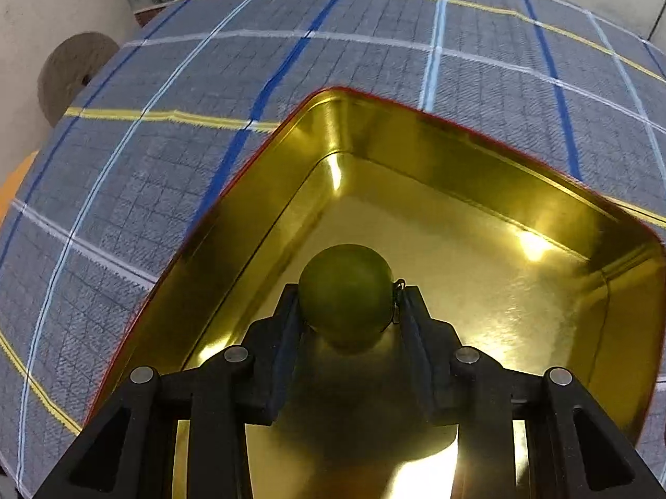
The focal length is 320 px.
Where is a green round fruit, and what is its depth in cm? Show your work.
Pixel: (347, 292)
Endpoints: (299, 299), (393, 297)
Size in the image = √((393 − 299)² + (299 − 297)²) = 94 px
Real size ≈ 3.3 cm
Depth = focal length × real size / size in the image = 320 × 3.3 / 94 = 11.2 cm
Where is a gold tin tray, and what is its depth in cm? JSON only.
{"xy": [504, 181], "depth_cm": 12.4}
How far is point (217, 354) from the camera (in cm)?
7.3
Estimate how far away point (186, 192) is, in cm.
17.1
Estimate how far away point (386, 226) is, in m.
0.153
